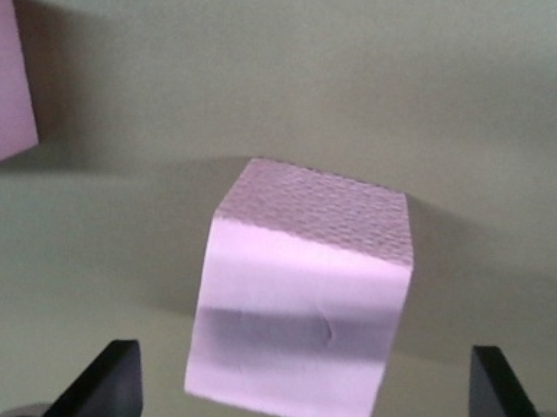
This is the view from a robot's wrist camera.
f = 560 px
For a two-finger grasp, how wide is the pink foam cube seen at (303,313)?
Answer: 5.9 centimetres
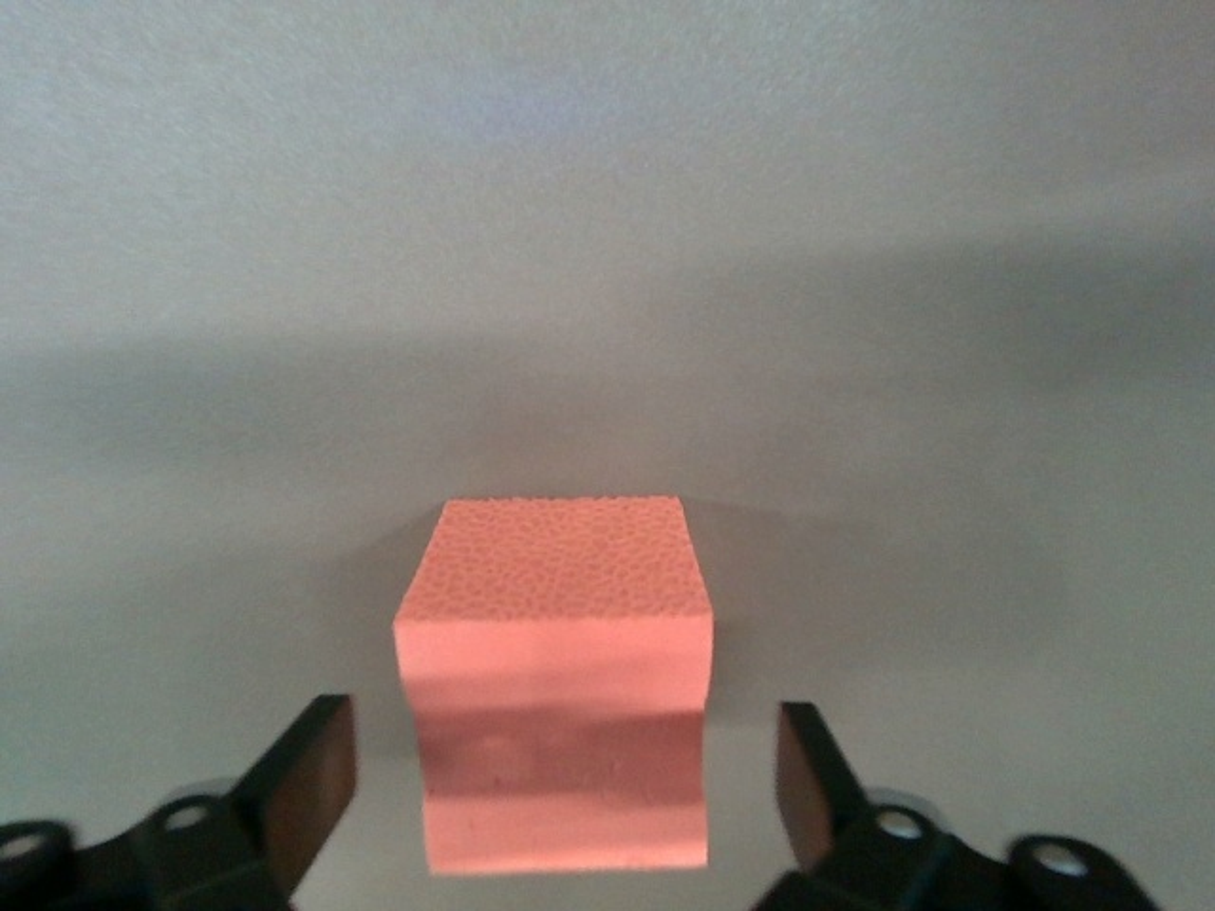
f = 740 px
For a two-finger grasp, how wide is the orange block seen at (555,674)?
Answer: 5.7 centimetres
